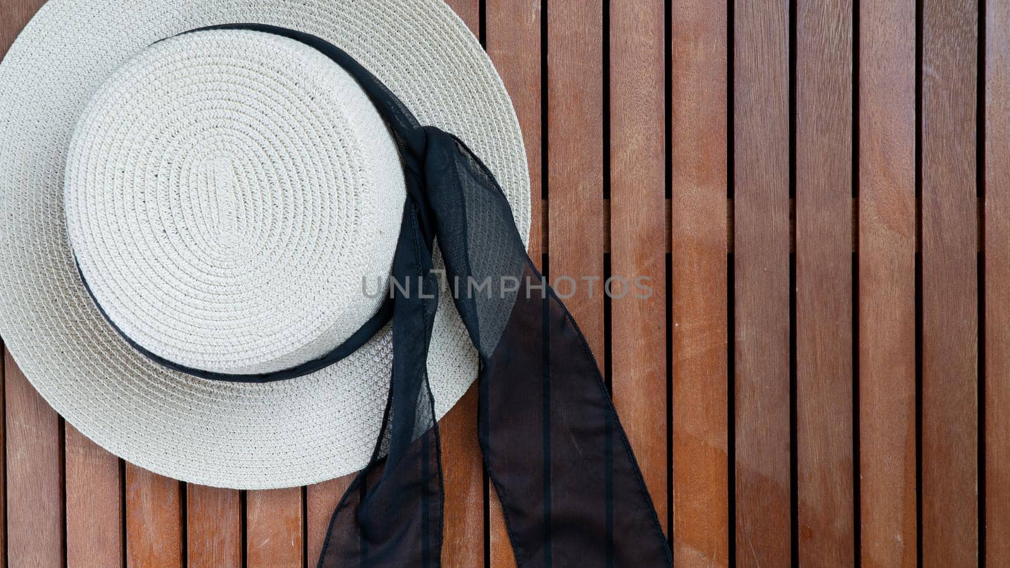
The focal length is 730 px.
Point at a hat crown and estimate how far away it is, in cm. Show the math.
Pixel: (235, 202)
Edges: (153, 45), (313, 357)
Apparent size = sqrt((313 - 153)**2 + (357 - 45)**2) = 351 px
Actual size ~ 18.0 cm
Distance from the camera = focal length * actual size / apparent size = 730 * 18.0 / 351 = 37.4 cm
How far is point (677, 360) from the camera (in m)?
0.492
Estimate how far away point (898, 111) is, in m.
0.498
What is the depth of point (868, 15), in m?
0.497
